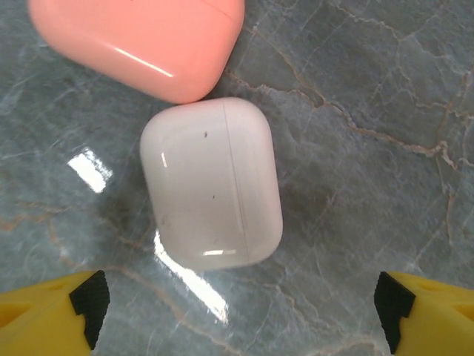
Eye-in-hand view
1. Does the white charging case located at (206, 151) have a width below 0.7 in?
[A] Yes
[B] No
[B]
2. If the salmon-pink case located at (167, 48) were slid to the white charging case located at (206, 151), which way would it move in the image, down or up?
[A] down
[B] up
[A]
